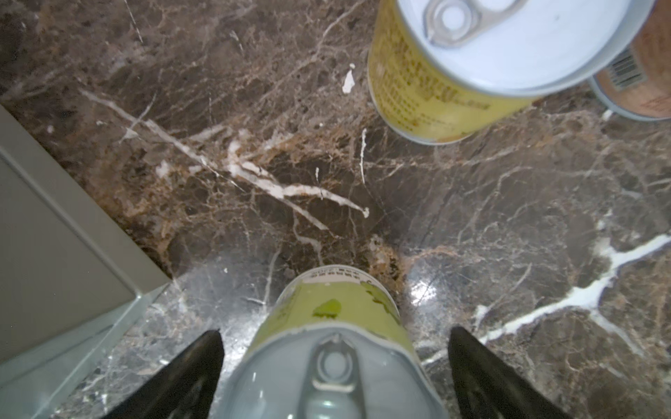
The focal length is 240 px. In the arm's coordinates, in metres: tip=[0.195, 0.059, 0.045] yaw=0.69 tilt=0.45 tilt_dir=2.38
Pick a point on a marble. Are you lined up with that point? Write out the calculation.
Marble: pixel (187, 103)
Where the gripper would land: (336, 301)
Gap right in the picture ≈ -0.082 m
Gap up in the picture ≈ 0.104 m
Picture right, in the arm's axes = (cos(yaw), sin(yaw)) = (cos(0.69), sin(0.69)) = (0.771, 0.637)
Picture up, in the arm's axes = (-sin(yaw), cos(yaw)) = (-0.637, 0.771)
Move = gap right × picture right + gap up × picture up = -0.082 × (0.771, 0.637) + 0.104 × (-0.637, 0.771) = (-0.129, 0.028) m
Goal = tip + move = (0.195, 0.059) + (-0.129, 0.028) = (0.066, 0.087) m
Length of the move = √((-0.129)² + 0.028²) = 0.132 m
Lined up (within 0.02 m)? 0.132 ≥ 0.02, so no
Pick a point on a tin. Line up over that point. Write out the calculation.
Tin: pixel (444, 88)
Where the gripper would land: (336, 301)
Gap right in the picture ≈ 0.037 m
Gap up in the picture ≈ 0.086 m
Picture right, in the arm's axes = (cos(yaw), sin(yaw)) = (cos(0.69), sin(0.69)) = (0.771, 0.637)
Picture up, in the arm's axes = (-sin(yaw), cos(yaw)) = (-0.637, 0.771)
Move = gap right × picture right + gap up × picture up = 0.037 × (0.771, 0.637) + 0.086 × (-0.637, 0.771) = (-0.026, 0.090) m
Goal = tip + move = (0.195, 0.059) + (-0.026, 0.090) = (0.169, 0.149) m
Length of the move = √((-0.026)² + 0.090²) = 0.094 m
Lined up already (within 0.02 m)? 0.094 ≥ 0.02, so no
